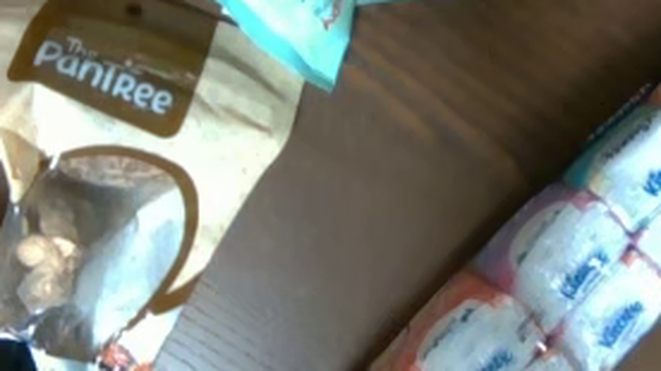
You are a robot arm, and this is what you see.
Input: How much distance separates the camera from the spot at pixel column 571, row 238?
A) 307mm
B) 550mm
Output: A
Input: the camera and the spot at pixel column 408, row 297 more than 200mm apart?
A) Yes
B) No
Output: A
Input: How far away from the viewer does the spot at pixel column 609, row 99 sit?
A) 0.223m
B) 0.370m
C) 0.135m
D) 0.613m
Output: B
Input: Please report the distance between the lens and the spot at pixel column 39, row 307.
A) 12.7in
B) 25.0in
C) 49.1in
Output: A
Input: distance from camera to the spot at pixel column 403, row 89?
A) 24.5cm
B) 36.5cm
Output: B
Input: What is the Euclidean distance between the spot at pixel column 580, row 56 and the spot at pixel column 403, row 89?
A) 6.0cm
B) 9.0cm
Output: B
